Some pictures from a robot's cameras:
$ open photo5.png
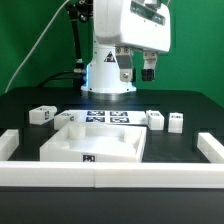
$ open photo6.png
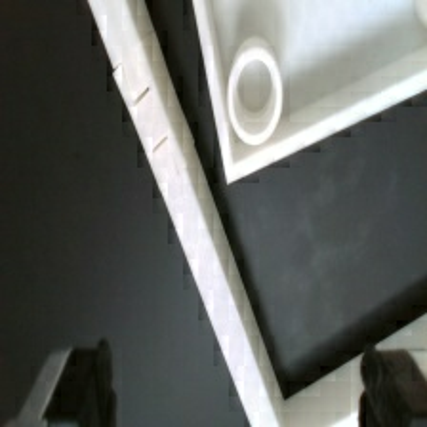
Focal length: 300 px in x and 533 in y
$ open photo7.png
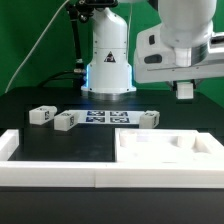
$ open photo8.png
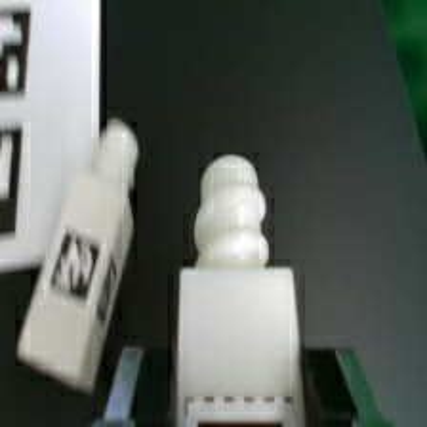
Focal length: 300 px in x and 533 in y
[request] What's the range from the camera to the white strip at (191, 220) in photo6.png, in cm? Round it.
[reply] 20 centimetres, roughly.
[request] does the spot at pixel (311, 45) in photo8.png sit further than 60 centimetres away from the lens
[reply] no
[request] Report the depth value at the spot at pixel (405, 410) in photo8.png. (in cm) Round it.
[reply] 19 centimetres from the camera.
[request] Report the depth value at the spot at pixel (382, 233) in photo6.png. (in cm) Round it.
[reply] Roughly 22 centimetres from the viewpoint.
